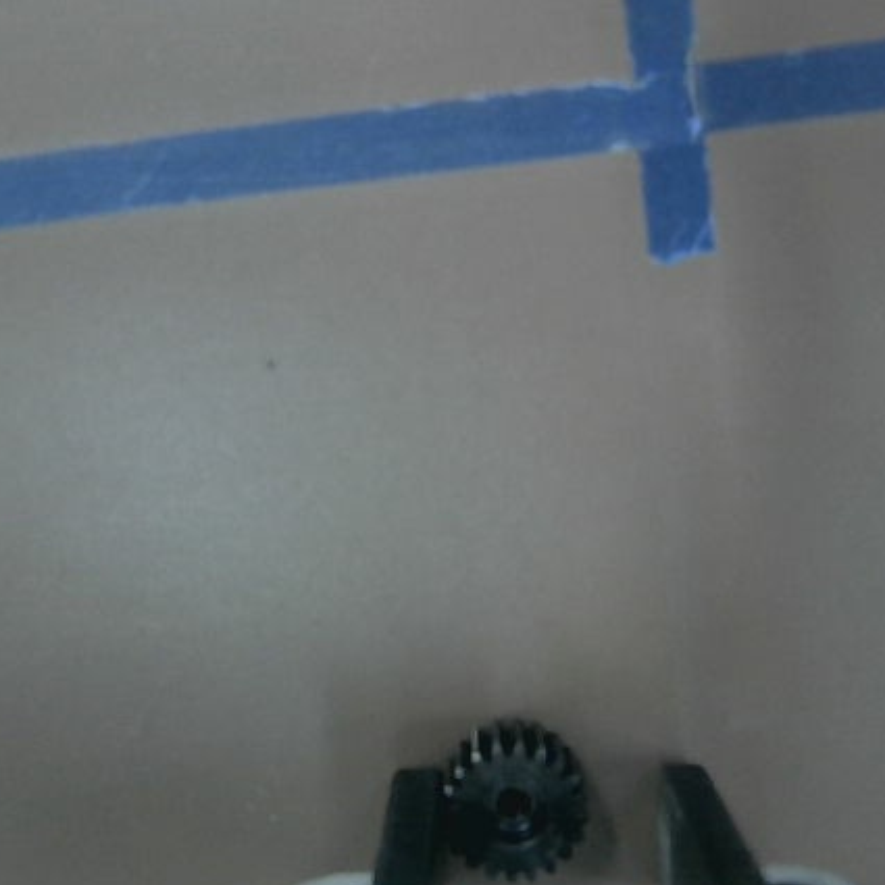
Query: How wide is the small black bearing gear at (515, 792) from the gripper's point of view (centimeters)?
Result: 2.1 cm.
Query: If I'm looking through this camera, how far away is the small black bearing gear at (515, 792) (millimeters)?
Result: 150 mm.
